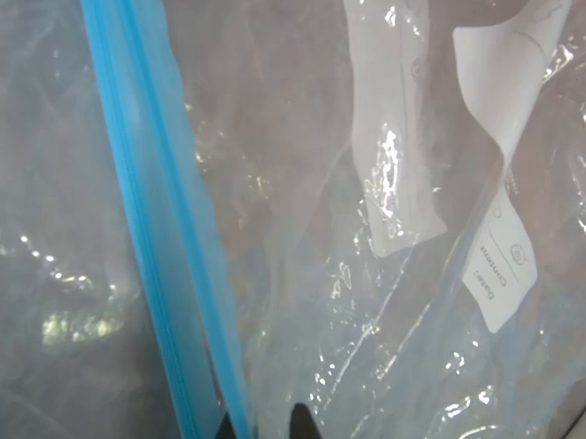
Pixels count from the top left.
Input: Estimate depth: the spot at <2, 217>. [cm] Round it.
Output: About 7 centimetres.
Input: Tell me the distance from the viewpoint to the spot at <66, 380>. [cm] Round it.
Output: 8 centimetres.
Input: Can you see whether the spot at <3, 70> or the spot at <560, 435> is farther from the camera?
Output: The spot at <560, 435> is the more distant one.
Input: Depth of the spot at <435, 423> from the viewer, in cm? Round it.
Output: 17 centimetres.
